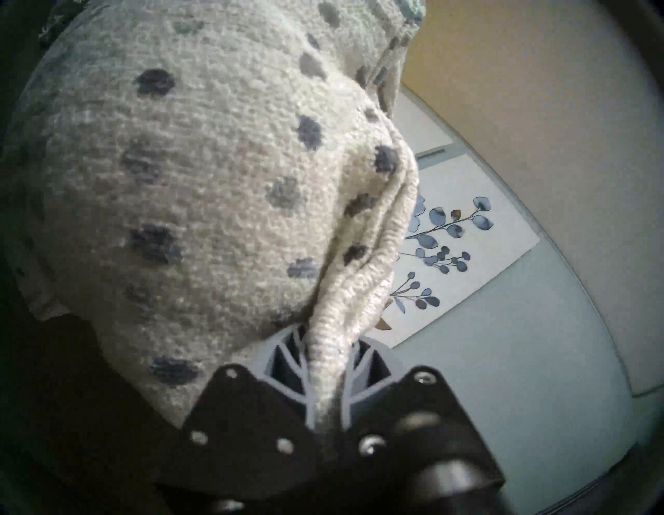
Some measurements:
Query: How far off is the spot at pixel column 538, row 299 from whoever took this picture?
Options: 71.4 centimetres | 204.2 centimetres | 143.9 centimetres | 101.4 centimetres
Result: 101.4 centimetres
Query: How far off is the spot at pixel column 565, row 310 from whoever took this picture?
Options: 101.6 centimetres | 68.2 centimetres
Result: 101.6 centimetres
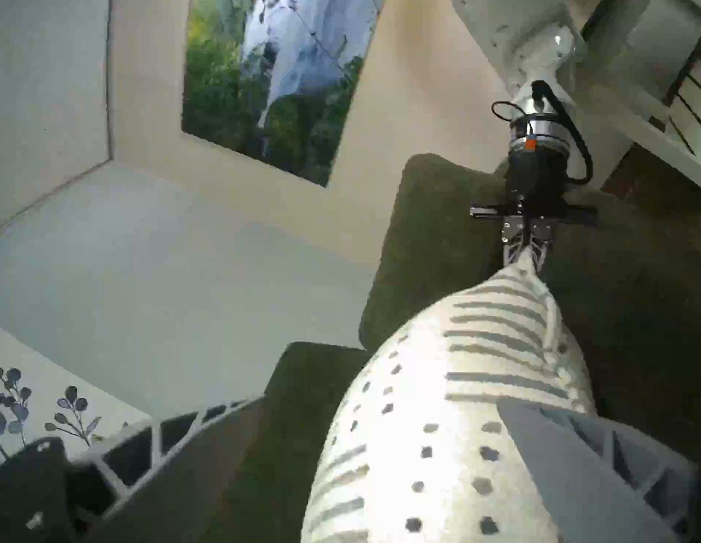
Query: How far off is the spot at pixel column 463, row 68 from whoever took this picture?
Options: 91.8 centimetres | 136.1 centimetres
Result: 136.1 centimetres
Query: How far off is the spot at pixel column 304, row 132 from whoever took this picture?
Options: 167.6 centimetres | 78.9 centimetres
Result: 167.6 centimetres
